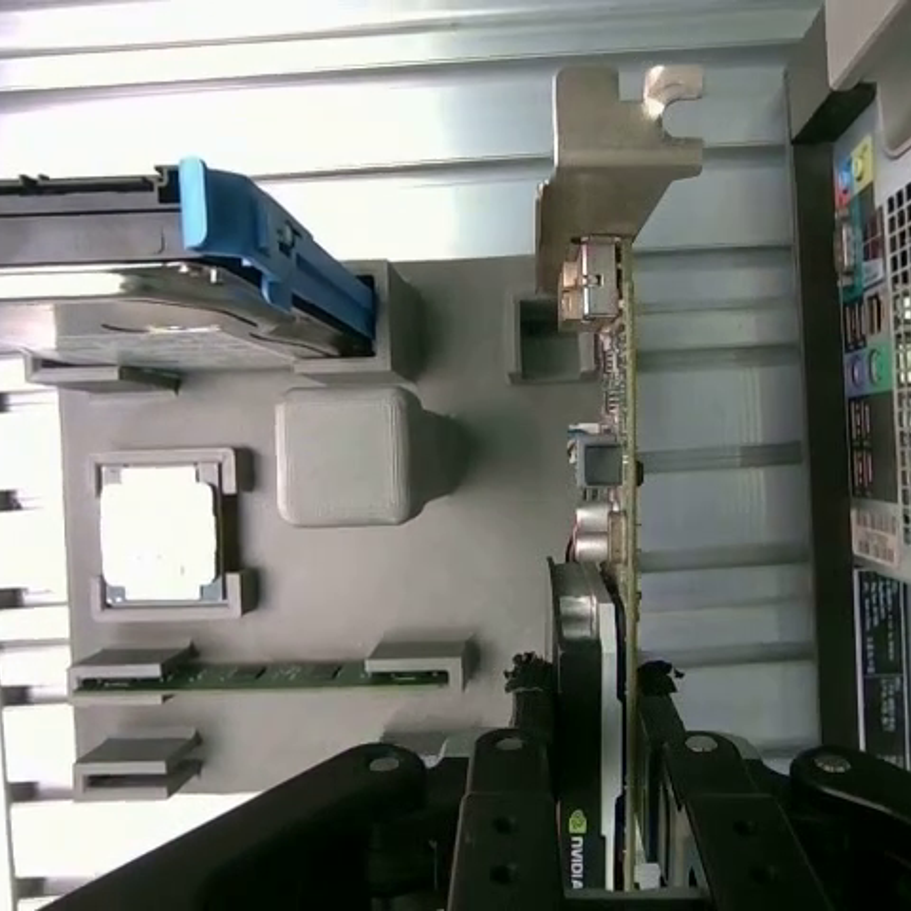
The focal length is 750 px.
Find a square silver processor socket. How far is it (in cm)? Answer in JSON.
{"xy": [167, 517], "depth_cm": 27.9}
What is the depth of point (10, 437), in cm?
30.2
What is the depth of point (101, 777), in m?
0.28
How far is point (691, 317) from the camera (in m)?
0.30
